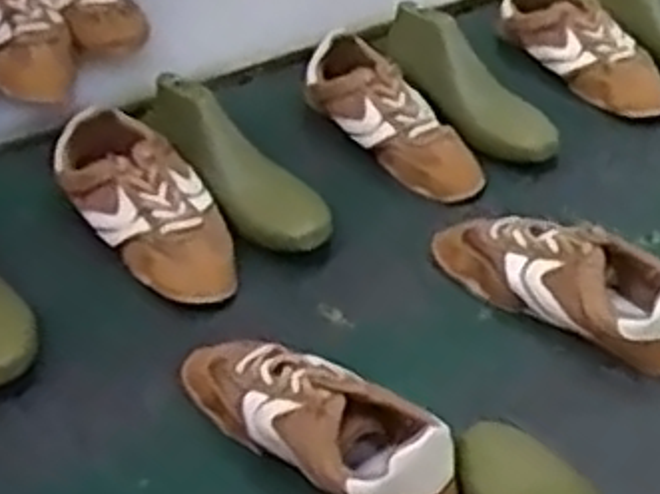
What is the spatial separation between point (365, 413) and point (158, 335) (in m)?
0.213

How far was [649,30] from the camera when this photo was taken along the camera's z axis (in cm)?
125.6

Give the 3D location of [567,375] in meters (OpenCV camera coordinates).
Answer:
(0.191, 0.104, 0.934)

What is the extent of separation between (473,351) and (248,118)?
361 millimetres

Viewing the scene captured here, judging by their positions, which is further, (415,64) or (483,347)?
(415,64)

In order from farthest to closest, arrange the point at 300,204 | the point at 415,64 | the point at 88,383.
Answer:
1. the point at 415,64
2. the point at 300,204
3. the point at 88,383

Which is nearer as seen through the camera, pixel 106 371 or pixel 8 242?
pixel 106 371

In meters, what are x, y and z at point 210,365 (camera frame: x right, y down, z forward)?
(-0.090, 0.090, 0.888)

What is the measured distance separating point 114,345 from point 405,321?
0.241 meters

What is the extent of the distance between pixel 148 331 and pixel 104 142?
199mm

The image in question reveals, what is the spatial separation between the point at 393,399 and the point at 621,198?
0.430 meters

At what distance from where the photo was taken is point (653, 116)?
3.943 feet

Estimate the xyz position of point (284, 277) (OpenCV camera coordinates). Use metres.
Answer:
(-0.039, 0.027, 1.024)

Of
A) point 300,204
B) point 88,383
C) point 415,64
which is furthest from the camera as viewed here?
point 415,64

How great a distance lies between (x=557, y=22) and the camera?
1.252 meters

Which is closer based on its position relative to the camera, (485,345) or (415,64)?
(485,345)

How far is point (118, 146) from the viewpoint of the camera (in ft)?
3.467

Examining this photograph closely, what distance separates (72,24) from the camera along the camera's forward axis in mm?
1143

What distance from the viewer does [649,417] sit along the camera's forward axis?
2.940ft

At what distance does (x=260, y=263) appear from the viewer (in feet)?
3.360

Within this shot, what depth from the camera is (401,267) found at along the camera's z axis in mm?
1041

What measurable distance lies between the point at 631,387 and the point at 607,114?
38.5cm

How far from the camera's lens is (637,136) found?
3.907 ft
